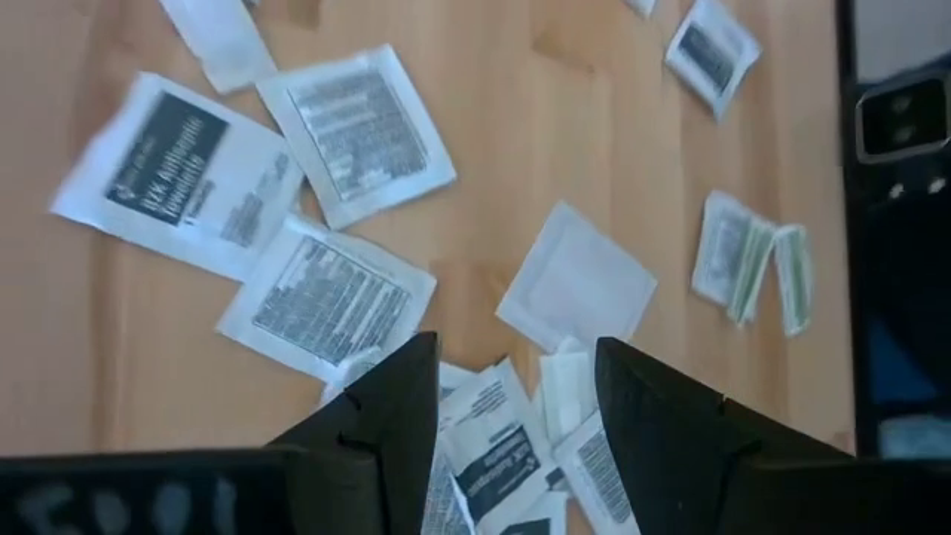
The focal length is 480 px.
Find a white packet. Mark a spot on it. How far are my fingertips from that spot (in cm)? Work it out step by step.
Where the fingertips would meet: at (524, 355), depth ≈ 11.0 cm
White packet: at (183, 183), depth ≈ 14.8 cm
Ahead = object depth − fingertip depth = 14.8 − 11.0 = 3.8 cm
Right of the fingertips ≈ -10.2 cm
Down from the fingertips ≈ -4.6 cm
Straight-line distance = √(ahead² + right² + down²) = √(3.8² + (-10.2)² + (-4.6)²) = 11.8 cm
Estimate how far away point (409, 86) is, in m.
0.182
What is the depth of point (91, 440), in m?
0.136
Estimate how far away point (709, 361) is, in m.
0.243
